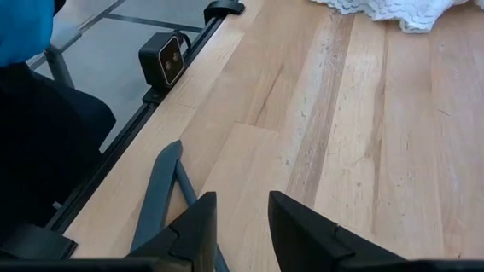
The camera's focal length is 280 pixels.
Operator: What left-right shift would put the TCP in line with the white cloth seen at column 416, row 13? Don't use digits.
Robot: Twenty-six centimetres right
